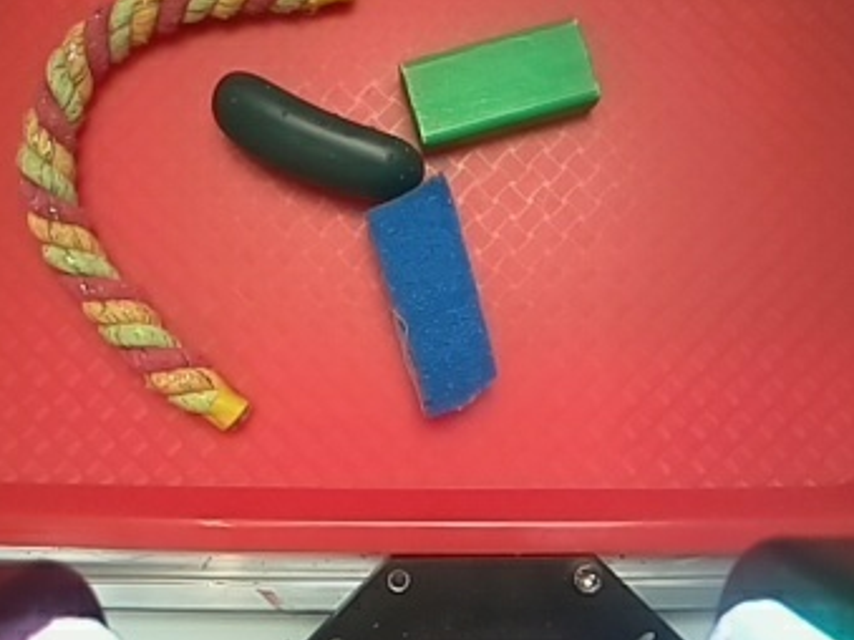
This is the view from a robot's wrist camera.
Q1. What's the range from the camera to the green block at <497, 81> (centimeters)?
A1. It's roughly 26.8 cm from the lens.

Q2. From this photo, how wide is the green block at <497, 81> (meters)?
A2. I'd say 0.030 m.

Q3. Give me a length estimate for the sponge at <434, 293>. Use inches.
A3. That's around 2.7 in.

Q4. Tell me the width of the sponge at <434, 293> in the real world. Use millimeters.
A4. Around 27 mm, I'd say.

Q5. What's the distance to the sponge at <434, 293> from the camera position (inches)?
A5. Its depth is about 10.2 in.

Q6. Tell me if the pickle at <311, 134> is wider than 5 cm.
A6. no

